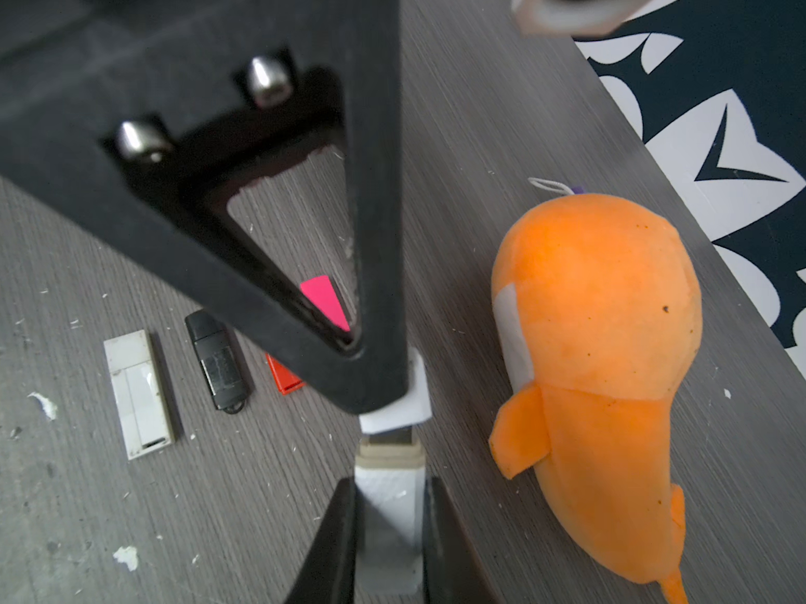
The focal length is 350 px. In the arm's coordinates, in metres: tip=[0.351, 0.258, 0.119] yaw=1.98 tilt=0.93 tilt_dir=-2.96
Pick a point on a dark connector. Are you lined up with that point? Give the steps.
Dark connector: pixel (388, 438)
Where the gripper would land, going straight down: (395, 494)
Error right in the picture ≈ -0.005 m
Error up in the picture ≈ 0.013 m
Picture right, in the arm's axes = (cos(yaw), sin(yaw)) = (cos(1.98), sin(1.98)) = (-0.398, 0.917)
Picture up, in the arm's axes = (-sin(yaw), cos(yaw)) = (-0.917, -0.398)
Move = error right × picture right + error up × picture up = -0.005 × (-0.398, 0.917) + 0.013 × (-0.917, -0.398) = (-0.010, -0.010) m
Target = tip + move = (0.351, 0.258) + (-0.010, -0.010) = (0.341, 0.248) m
Length of the move = √((-0.010)² + (-0.010)²) = 0.014 m
Lined up (within 0.02 m)? 0.014 < 0.02, so yes
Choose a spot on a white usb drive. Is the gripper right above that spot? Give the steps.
White usb drive: pixel (390, 474)
Where the gripper would land, going straight down: (395, 494)
Error right in the picture ≈ -0.004 m
Error up in the picture ≈ 0.005 m
Picture right, in the arm's axes = (cos(yaw), sin(yaw)) = (cos(1.98), sin(1.98)) = (-0.398, 0.917)
Picture up, in the arm's axes = (-sin(yaw), cos(yaw)) = (-0.917, -0.398)
Move = error right × picture right + error up × picture up = -0.004 × (-0.398, 0.917) + 0.005 × (-0.917, -0.398) = (-0.003, -0.006) m
Target = tip + move = (0.351, 0.258) + (-0.003, -0.006) = (0.348, 0.252) m
Length of the move = √((-0.003)² + (-0.006)²) = 0.007 m
Lined up (within 0.02 m)? 0.007 < 0.02, so yes
